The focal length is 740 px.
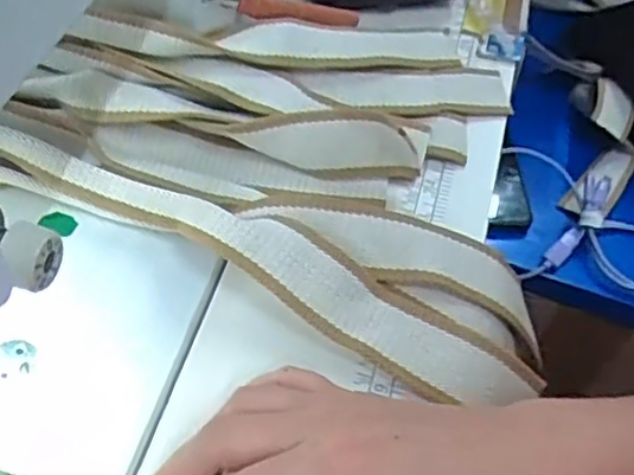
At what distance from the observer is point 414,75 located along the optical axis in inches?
17.56

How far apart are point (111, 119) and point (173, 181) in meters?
0.047

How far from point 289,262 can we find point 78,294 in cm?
11.8

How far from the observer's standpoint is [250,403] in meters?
0.278

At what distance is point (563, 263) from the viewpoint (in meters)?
0.572

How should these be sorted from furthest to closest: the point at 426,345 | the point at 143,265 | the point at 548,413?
1. the point at 143,265
2. the point at 426,345
3. the point at 548,413

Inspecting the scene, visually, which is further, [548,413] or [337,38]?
[337,38]

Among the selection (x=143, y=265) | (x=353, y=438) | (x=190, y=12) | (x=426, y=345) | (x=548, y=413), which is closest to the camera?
(x=353, y=438)

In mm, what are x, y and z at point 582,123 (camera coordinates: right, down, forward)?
(239, -103, 684)

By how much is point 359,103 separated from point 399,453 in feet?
0.774

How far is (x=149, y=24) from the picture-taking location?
0.391m

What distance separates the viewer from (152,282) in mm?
364

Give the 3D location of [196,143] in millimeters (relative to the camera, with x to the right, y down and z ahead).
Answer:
(-67, -52, 402)

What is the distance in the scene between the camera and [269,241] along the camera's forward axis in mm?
335

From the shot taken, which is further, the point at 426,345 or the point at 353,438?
the point at 426,345

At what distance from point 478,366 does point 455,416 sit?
0.059 meters

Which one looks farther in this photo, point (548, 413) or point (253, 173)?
point (253, 173)

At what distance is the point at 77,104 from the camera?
0.383 metres

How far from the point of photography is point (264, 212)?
352 mm

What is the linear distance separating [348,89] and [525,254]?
0.818 feet

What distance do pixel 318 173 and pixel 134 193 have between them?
98 millimetres

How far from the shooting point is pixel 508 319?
361 mm

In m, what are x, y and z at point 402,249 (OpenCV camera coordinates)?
(0.041, 0.006, 0.359)
